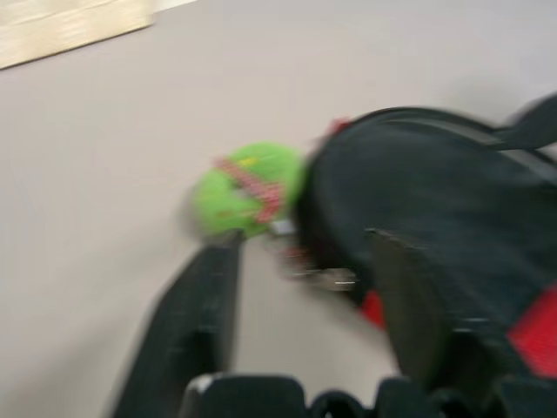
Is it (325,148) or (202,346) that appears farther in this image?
(325,148)

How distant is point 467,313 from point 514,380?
1.3 centimetres

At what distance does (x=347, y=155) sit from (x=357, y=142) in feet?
0.055

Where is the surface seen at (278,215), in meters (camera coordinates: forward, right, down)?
(0.196, 0.001, 0.002)

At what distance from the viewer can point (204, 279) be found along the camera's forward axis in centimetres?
7.4

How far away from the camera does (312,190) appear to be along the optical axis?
203 millimetres

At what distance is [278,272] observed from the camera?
179 mm

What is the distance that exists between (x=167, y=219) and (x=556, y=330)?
19.4 centimetres

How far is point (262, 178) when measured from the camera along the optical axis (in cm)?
20.5

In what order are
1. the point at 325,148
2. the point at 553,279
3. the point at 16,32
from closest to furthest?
1. the point at 553,279
2. the point at 325,148
3. the point at 16,32

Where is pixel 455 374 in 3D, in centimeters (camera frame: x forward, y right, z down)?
(6.7, 3.5, 3.2)

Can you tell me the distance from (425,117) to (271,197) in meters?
0.143

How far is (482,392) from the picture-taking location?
0.061 m

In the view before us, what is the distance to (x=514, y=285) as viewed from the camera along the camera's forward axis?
167 mm

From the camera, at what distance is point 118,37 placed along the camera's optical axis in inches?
13.43

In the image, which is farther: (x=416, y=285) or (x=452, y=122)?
(x=452, y=122)

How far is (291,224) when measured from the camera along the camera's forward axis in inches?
7.79

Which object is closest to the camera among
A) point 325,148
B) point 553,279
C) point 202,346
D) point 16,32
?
point 202,346

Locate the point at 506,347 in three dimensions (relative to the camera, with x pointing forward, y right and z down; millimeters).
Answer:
(61, 41, 24)

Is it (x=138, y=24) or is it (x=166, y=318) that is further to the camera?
(x=138, y=24)

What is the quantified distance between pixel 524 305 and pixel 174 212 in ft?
0.604

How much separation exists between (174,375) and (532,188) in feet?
0.801

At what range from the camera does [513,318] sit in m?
0.154
